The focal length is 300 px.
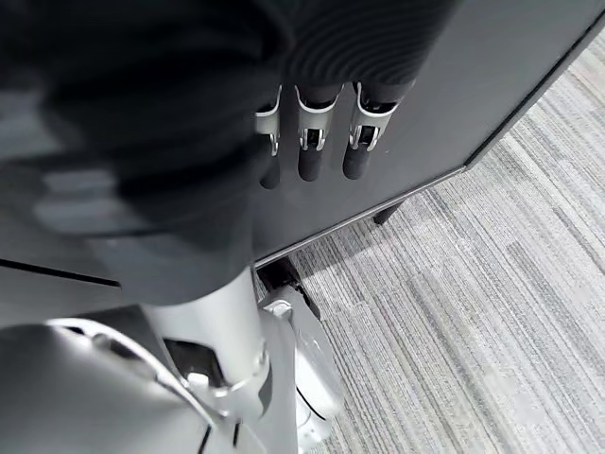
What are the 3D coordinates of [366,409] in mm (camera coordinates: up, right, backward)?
(-272, 128, -486)

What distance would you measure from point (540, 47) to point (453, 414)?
0.499 meters

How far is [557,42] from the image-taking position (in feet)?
0.741

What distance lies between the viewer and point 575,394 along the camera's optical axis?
0.470 meters

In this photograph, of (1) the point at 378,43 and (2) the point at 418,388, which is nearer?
(1) the point at 378,43

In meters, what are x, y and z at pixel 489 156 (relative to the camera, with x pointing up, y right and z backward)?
(0.178, 0.419, -0.620)

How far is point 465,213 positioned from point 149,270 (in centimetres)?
62.9

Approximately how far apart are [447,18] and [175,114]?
60 millimetres

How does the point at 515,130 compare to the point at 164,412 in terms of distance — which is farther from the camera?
the point at 515,130

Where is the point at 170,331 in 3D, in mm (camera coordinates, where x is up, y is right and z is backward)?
(-35, -46, -116)

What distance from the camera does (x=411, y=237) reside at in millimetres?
571

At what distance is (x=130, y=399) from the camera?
0.355ft

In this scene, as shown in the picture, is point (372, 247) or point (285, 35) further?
point (372, 247)

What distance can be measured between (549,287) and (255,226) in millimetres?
561

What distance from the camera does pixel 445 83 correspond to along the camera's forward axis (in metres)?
0.214

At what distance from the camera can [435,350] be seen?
50.6 cm

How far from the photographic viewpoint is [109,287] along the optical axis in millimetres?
240

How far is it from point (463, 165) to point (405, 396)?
369mm

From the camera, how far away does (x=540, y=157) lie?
2.015 ft

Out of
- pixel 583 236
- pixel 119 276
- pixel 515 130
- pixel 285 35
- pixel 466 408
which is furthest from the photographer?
pixel 515 130

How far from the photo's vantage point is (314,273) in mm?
560

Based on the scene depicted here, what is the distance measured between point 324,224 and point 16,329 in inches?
11.20

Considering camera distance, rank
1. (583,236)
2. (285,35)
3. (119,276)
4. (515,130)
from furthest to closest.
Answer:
(515,130), (583,236), (119,276), (285,35)
